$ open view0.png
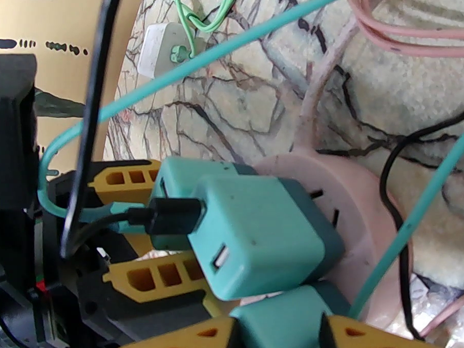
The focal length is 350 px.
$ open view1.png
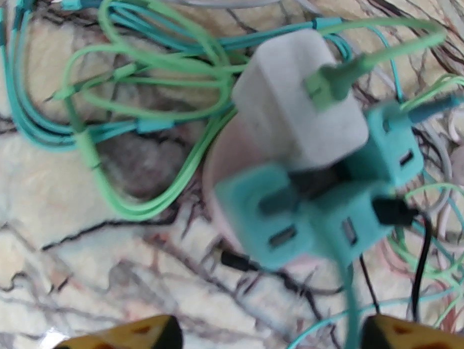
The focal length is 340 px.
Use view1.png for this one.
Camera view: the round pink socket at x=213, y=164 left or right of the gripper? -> left
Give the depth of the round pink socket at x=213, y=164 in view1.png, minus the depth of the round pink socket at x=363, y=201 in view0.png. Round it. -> 2in
